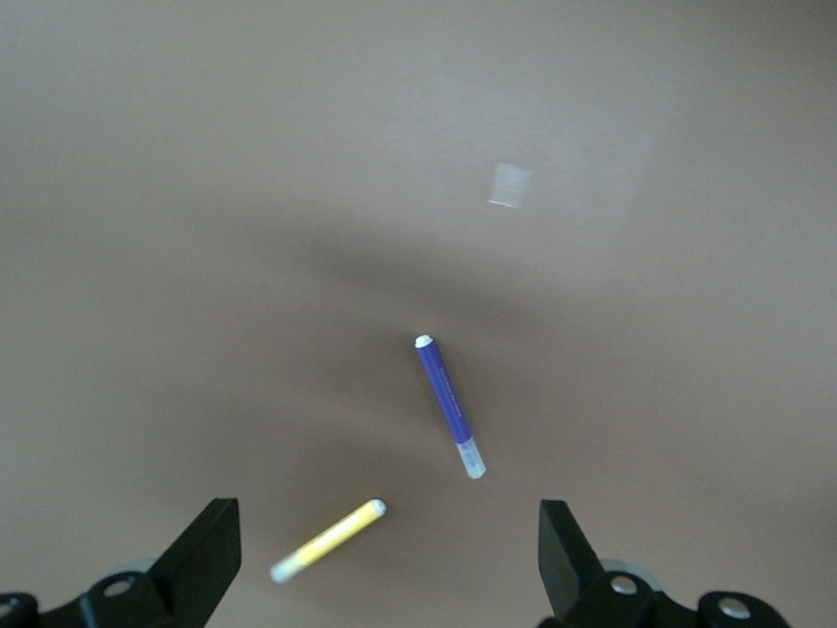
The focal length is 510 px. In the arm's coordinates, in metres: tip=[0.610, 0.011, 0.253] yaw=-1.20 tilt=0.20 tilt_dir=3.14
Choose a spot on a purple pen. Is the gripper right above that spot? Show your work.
Purple pen: pixel (425, 346)
Going straight down, the gripper lands at: (432, 310)
Error right in the image ≈ -0.005 m
Error up in the image ≈ -0.027 m
Image right, in the arm's axes = (cos(yaw), sin(yaw)) = (cos(-1.20), sin(-1.20)) = (0.362, -0.932)
Image up, in the arm's axes = (-sin(yaw), cos(yaw)) = (0.932, 0.362)
Move = error right × image right + error up × image up = -0.005 × (0.362, -0.932) + (-0.027) × (0.932, 0.362) = (-0.027, -0.005) m
Goal = tip + move = (0.610, 0.011) + (-0.027, -0.005) = (0.583, 0.006) m
Length of the move = √((-0.027)² + (-0.005)²) = 0.027 m
Lined up (within 0.02 m)? 0.027 ≥ 0.02, so no
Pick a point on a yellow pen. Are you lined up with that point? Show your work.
Yellow pen: pixel (373, 509)
Going straight down, the gripper lands at: (432, 310)
Error right in the image ≈ -0.055 m
Error up in the image ≈ -0.181 m
Image right, in the arm's axes = (cos(yaw), sin(yaw)) = (cos(-1.20), sin(-1.20)) = (0.362, -0.932)
Image up, in the arm's axes = (-sin(yaw), cos(yaw)) = (0.932, 0.362)
Move = error right × image right + error up × image up = -0.055 × (0.362, -0.932) + (-0.181) × (0.932, 0.362) = (-0.189, -0.014) m
Goal = tip + move = (0.610, 0.011) + (-0.189, -0.014) = (0.421, -0.003) m
Length of the move = √((-0.189)² + (-0.014)²) = 0.190 m
Lined up (within 0.02 m)? 0.190 ≥ 0.02, so no
